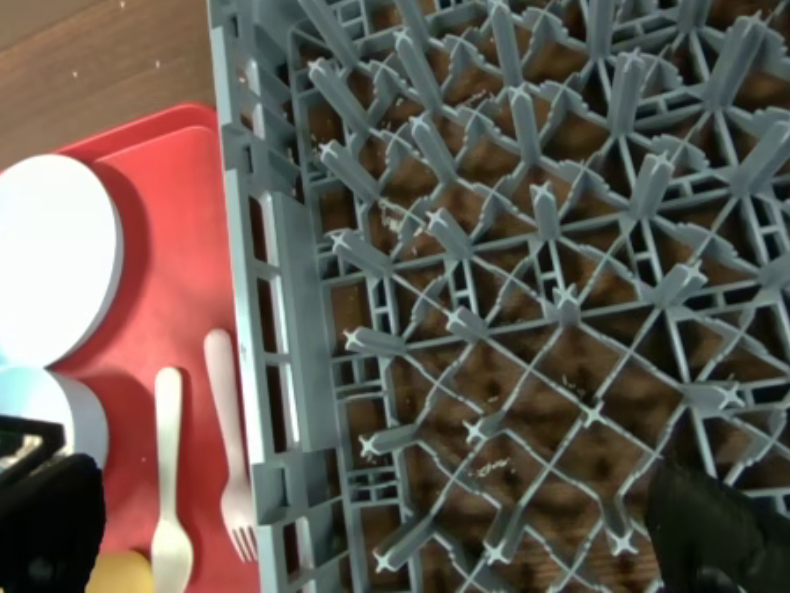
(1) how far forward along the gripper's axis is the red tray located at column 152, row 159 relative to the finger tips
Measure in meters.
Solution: ~0.39 metres
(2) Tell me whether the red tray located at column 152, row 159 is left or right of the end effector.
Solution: left
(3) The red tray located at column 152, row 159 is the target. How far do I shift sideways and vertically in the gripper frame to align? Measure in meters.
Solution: left by 0.19 metres and down by 0.04 metres
